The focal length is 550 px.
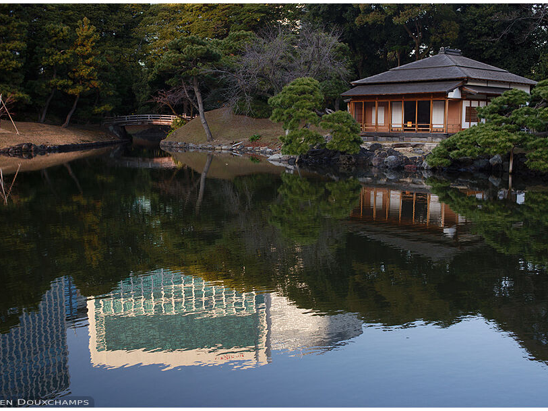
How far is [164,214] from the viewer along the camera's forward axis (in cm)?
1342

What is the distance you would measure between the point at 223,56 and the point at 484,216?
94.3 feet

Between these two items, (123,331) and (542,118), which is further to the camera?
(542,118)

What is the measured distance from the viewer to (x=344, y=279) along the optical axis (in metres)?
8.19

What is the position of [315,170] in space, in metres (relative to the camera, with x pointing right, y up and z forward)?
(1.83, 1.55, 24.17)

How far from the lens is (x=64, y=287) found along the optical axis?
26.0 ft

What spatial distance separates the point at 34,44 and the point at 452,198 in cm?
3333

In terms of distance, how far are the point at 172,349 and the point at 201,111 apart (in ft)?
110

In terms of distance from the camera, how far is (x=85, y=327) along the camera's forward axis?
6683 mm

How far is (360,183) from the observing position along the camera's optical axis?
63.8 ft

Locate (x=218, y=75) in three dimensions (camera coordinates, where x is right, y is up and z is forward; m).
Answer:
(-3.96, 9.22, 39.07)

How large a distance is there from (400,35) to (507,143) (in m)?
22.2

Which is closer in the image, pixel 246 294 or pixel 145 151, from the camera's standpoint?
pixel 246 294

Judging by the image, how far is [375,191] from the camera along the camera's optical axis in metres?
17.3

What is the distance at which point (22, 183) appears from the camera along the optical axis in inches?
749

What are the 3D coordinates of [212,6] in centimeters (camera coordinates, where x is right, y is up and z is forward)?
(-532, 1726, 4788)

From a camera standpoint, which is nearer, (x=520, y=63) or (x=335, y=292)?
(x=335, y=292)

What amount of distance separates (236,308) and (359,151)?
794 inches

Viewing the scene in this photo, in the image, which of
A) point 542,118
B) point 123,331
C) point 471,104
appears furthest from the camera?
point 471,104

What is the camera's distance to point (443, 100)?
88.2 ft

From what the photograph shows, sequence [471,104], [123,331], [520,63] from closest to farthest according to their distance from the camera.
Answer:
[123,331]
[471,104]
[520,63]

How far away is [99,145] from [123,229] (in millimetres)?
32625

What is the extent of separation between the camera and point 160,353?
596 cm
